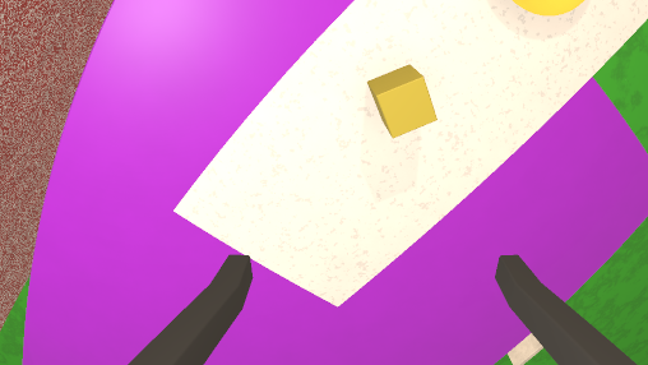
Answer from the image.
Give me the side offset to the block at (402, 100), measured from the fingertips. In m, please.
0.040 m right.

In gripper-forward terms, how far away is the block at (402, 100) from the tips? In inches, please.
10.3 in.

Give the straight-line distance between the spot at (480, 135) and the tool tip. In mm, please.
365 mm.

